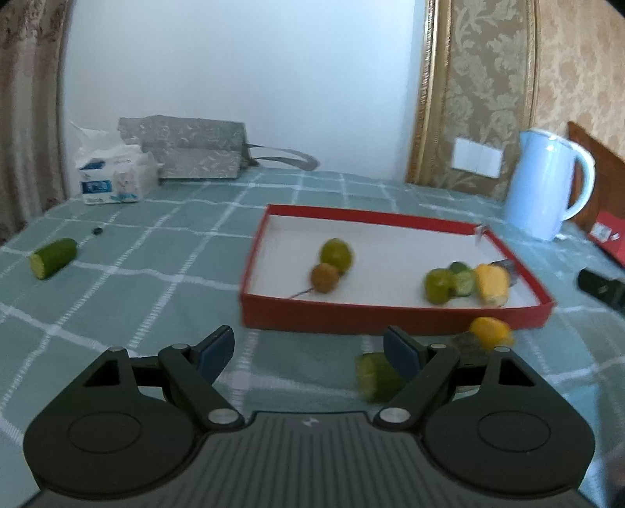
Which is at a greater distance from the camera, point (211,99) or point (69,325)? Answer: Point (211,99) lies farther out.
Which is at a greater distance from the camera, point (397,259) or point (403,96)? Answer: Point (403,96) lies farther out.
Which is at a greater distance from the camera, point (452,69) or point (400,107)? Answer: Point (400,107) lies farther out.
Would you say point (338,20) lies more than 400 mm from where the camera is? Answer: yes
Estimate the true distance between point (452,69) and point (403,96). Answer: Looks like 174 mm.
